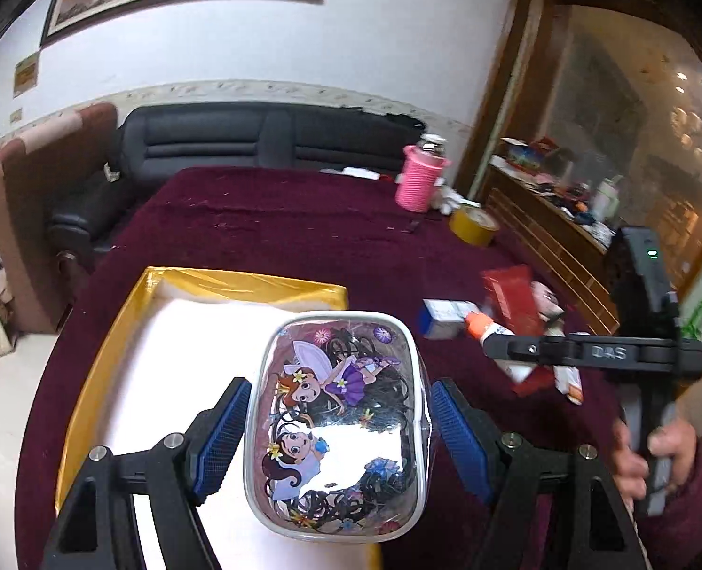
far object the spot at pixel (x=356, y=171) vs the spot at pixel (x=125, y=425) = spot at pixel (x=356, y=171)
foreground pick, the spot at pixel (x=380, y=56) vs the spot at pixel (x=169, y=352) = spot at pixel (x=169, y=352)
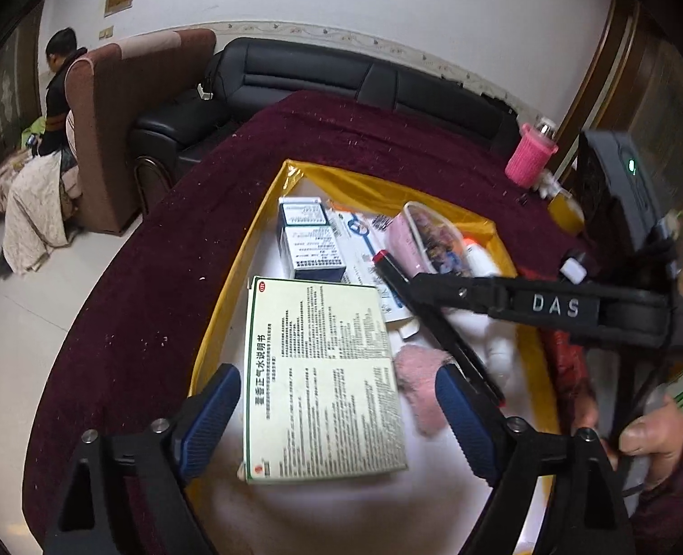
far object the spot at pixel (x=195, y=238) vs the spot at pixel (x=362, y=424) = spot at pixel (x=195, y=238)
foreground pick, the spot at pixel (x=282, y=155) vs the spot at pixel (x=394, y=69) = spot at pixel (x=282, y=155)
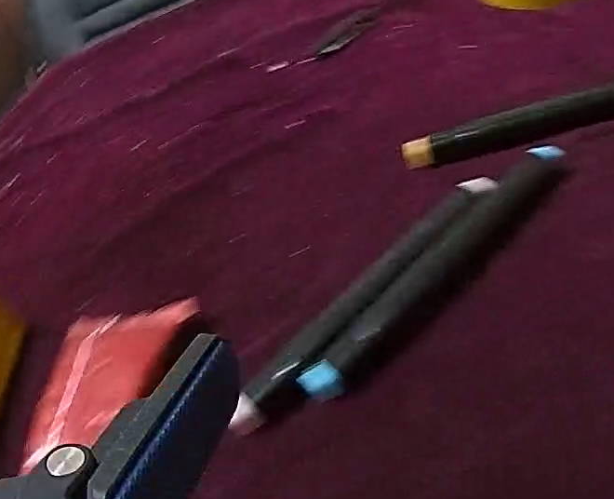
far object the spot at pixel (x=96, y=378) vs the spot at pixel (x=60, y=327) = spot at pixel (x=60, y=327)
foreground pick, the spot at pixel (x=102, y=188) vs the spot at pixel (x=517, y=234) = spot at pixel (x=517, y=234)
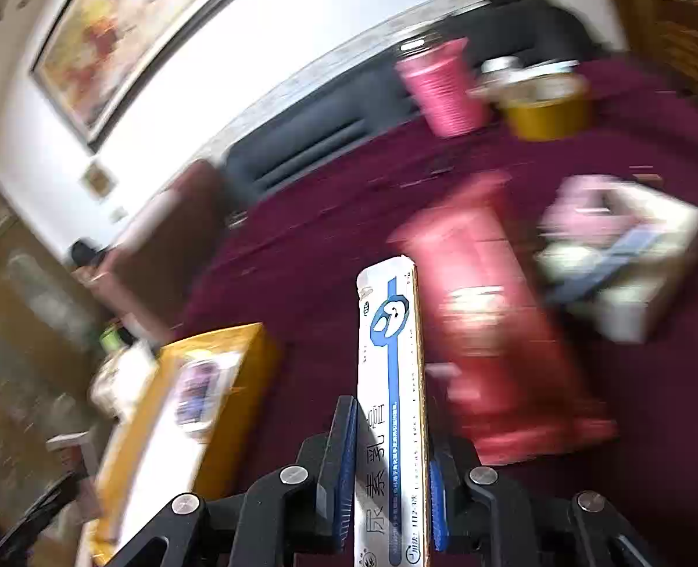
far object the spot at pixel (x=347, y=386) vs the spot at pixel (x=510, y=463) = spot at pixel (x=347, y=386)
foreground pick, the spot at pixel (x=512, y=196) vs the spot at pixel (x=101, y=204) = spot at pixel (x=512, y=196)
